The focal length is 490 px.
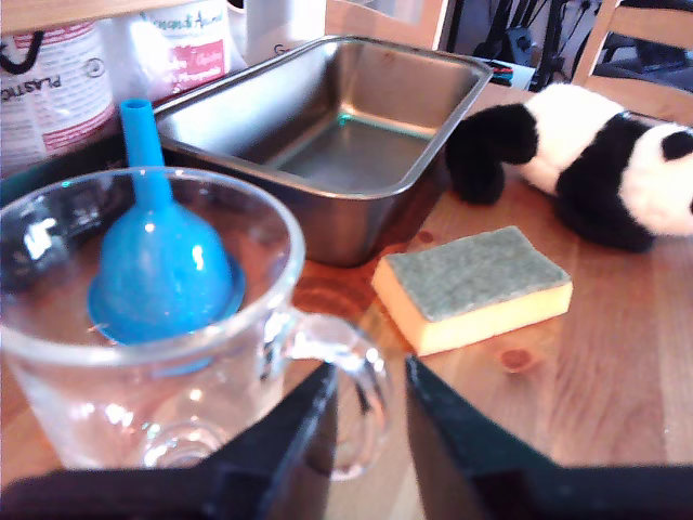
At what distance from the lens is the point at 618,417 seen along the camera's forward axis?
219 millimetres

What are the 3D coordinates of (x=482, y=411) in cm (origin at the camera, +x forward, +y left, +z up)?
(21.5, -5.4, -6.2)

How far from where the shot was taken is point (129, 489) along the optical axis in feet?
0.182

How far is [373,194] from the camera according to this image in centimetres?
22.6

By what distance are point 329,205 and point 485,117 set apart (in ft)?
0.599

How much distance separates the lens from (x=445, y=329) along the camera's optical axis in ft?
0.746

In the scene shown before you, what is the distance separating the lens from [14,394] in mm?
198

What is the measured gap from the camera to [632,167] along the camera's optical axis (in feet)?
1.010

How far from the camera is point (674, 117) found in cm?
105.2

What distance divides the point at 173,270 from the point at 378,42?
310 mm

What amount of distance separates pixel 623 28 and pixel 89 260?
116.1 cm

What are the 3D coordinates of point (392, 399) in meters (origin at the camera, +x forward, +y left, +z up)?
(0.213, -0.015, -0.056)

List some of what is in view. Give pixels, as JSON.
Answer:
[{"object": "cup", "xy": [66, 367]}]

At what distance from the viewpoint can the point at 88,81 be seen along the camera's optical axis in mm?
242

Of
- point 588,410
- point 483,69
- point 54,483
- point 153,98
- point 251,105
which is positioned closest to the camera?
point 54,483

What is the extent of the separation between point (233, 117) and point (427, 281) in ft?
0.585

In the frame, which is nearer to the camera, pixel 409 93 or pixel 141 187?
pixel 141 187

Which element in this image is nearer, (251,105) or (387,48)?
(251,105)
